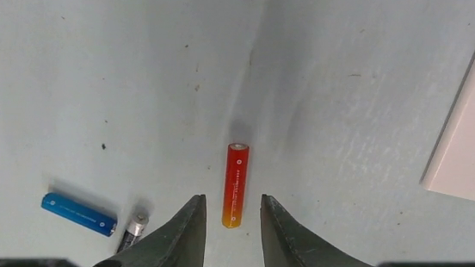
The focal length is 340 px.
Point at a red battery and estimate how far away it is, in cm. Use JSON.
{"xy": [237, 152], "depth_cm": 15.8}
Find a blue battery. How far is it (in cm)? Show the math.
Position in the image: (89, 218)
Endpoints: (43, 197), (114, 228)
Size in pixels = sqrt((114 - 43)^2 + (228 - 197)^2) = 77 px
Real size ≈ 4.4 cm
Distance from the camera = focal length * real size / size in pixels = 340 * 4.4 / 77 = 19.4 cm
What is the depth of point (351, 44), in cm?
14.0
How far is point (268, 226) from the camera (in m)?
0.115
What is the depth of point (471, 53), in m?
0.133
